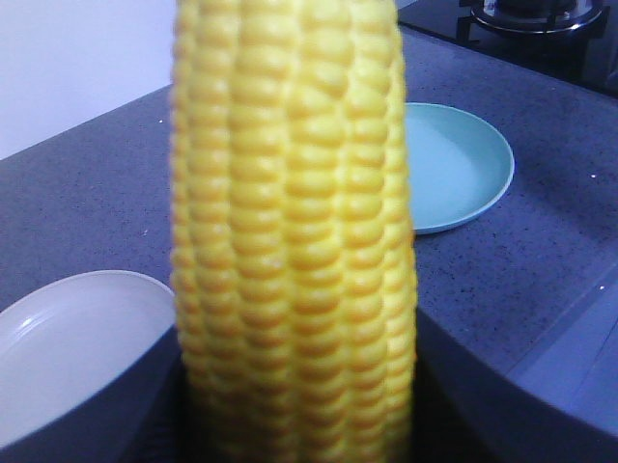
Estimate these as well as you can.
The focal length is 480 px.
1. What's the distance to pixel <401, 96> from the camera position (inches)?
3.3 inches
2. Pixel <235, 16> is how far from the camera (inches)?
2.8 inches
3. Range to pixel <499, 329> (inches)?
14.5 inches
